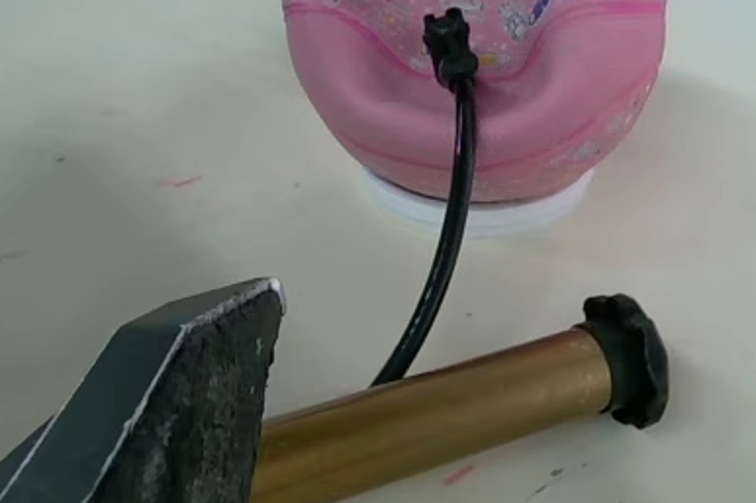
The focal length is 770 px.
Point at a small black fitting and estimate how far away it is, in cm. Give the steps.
Pixel: (617, 321)
Edge pixels: (609, 298), (650, 425)
Apparent size = sqrt((650 - 609)**2 + (425 - 298)**2) = 133 px
Actual size ~ 4.4 cm
Depth = focal length * actual size / apparent size = 770 * 4.4 / 133 = 25.5 cm
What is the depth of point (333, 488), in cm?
22.4
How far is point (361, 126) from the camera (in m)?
0.316
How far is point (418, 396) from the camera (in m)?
0.235
